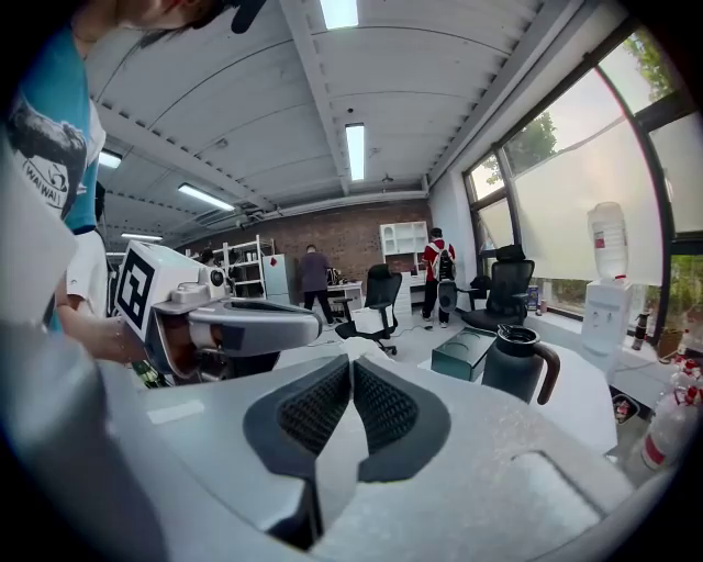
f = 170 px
Checking: how far is pixel [310, 190] from my camera right now, in m? Reply in plain English.
Answer: Somewhere near 3.28 m.
what depth is pixel [409, 312] at
(in m) Reply in plain English.
Answer: Roughly 3.01 m from the viewpoint.
Which one is farther, camera-wise: pixel [438, 209] or pixel [247, 227]? Reply in plain English.
Answer: Pixel [247, 227] is further away.
Of pixel [447, 210] and pixel [481, 304], which sits deeper in the scene? Reply in plain English.
Answer: Looks like pixel [447, 210].
What's the range from the camera to pixel [224, 246], in m? Reply in plain English.
Answer: Close to 3.28 m.
Measure the straight-line distance from pixel [438, 209] to pixel [247, 227]. (in m) Reply in plain English.
Answer: Best guess: 4.51 m.
Report the point-to-point distance between pixel [481, 304] and pixel [409, 312]. (in m) Reply in plain English.
Answer: 1.27 m
